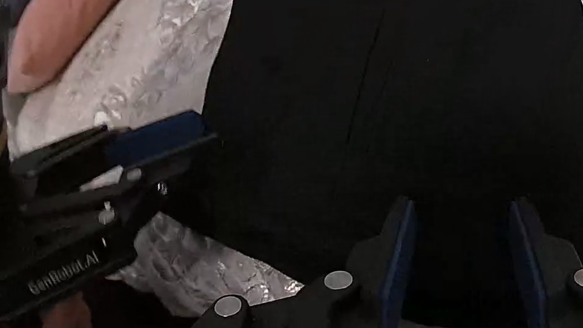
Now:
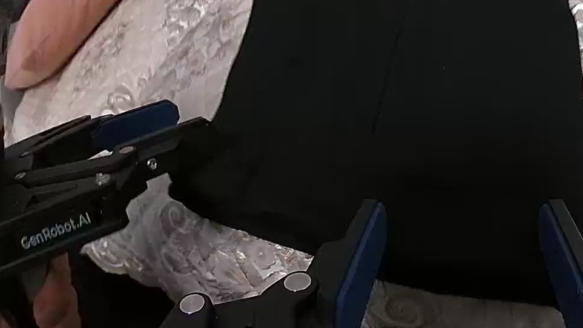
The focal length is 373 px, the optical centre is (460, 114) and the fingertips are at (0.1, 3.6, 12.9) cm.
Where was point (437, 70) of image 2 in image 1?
[424, 61]
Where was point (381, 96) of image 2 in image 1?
[362, 92]
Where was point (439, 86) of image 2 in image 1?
[425, 79]
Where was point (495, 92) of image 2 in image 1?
[488, 86]
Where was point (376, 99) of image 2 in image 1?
[356, 96]
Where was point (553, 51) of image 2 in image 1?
[554, 36]
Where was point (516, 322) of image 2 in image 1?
out of view
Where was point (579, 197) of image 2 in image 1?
out of view
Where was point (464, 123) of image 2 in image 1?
[453, 122]
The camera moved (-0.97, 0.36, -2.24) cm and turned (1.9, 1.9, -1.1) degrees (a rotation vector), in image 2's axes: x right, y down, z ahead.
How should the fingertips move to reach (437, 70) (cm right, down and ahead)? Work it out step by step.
Match in image 1: (424, 61)
Lens distortion: small
With the camera's turn undone = (424, 61) rotated by (-1.9, -1.9, 1.1) degrees = (413, 73)
Disparity in x = 413 - 437 = -24 px
Pixels from centre = 413 - 460 = -47 px
Depth = (focal length × move right - pixels from centre × move ahead) / disparity = (373 × (-0.97) - (-47) × (-2.24)) / (-24) = (-361.81 - 105.28) / (-24) = -467.09 / (-24) = 19.5 cm
Right of the camera = (x - centre x) × depth / focal length = (437 - 460) × 19.5 / 373 = -1.2 cm
Down from the camera = (y - centre y) × depth / focal length = (70 - 114) × 19.5 / 373 = -2.3 cm
Offset = (right, down, depth) - fingertips = (-1.2, -2.3, 19.5) - (0.1, 3.6, 12.9) = (-1.3, -5.9, 6.6) cm
Between the fingers? no
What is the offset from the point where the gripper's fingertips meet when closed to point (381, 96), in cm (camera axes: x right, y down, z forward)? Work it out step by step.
Match in image 1: (362, 92)
Lens distortion: small
With the camera's turn undone = (362, 92) rotated by (-1.9, -1.9, 1.1) degrees = (349, 102)
Disparity in x = 349 - 381 = -32 px
Pixels from centre = 349 - 460 = -111 px
Depth = (focal length × move right - pixels from centre × move ahead) / disparity = (373 × (-0.97) - (-111) × (-2.24)) / (-32) = (-361.81 - 248.64) / (-32) = -610.45 / (-32) = 19.1 cm
Right of the camera = (x - centre x) × depth / focal length = (381 - 460) × 19.1 / 373 = -4.0 cm
Down from the camera = (y - centre y) × depth / focal length = (96 - 114) × 19.1 / 373 = -0.9 cm
Offset = (right, down, depth) - fingertips = (-4.0, -0.9, 19.1) - (0.1, 3.6, 12.9) = (-4.1, -4.5, 6.2) cm
Between the fingers? no
